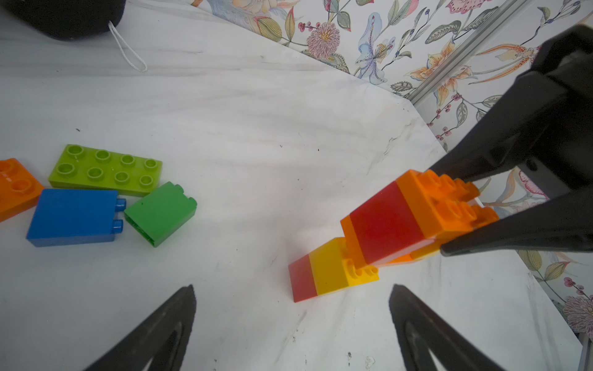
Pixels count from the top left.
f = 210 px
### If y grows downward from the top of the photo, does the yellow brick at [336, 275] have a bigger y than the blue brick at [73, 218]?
yes

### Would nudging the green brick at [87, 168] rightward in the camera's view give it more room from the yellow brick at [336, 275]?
no

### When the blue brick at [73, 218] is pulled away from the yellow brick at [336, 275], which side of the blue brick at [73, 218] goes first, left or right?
left

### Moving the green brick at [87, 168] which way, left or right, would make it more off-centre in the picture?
left

